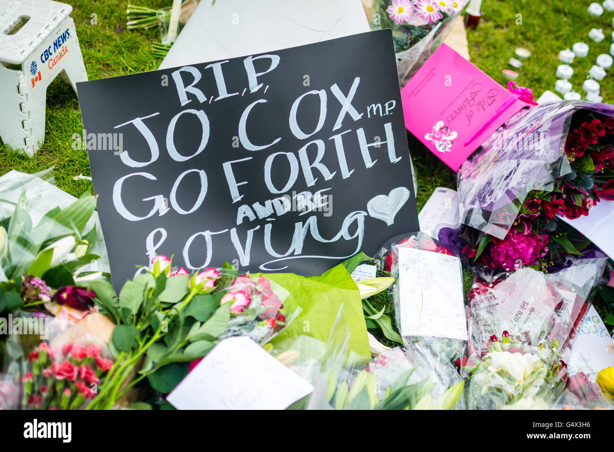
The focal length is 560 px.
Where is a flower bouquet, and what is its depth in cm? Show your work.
Position in the image: (514, 376)
Edge pixels: (462, 374), (565, 374)
Span in the image = 565 - 462 = 103 px
Real span ≈ 15.9 cm
Distance = focal length * real span / span in the image = 560 * 15.9 / 103 = 86.4 cm
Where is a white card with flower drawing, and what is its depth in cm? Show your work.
Position in the image: (430, 294)
Edge pixels: (418, 250), (442, 336)
Span in the image = sqrt((442 - 418)^2 + (336 - 250)^2) = 89 px
Real span ≈ 16.0 cm
Distance = focal length * real span / span in the image = 560 * 16.0 / 89 = 100.7 cm
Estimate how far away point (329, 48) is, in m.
1.041
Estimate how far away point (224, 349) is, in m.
0.756
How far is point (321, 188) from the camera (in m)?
1.050
